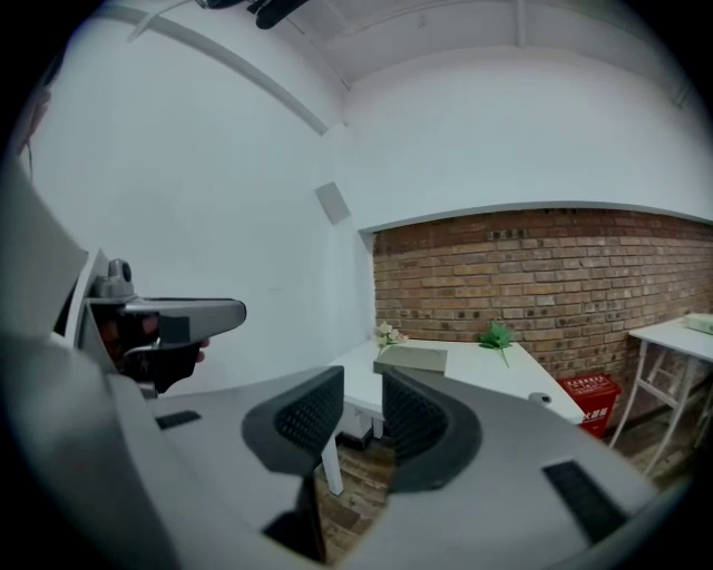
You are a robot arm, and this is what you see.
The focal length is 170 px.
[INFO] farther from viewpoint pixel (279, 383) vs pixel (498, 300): pixel (498, 300)
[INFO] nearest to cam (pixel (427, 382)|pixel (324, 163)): pixel (427, 382)
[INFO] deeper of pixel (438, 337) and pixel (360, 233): pixel (360, 233)
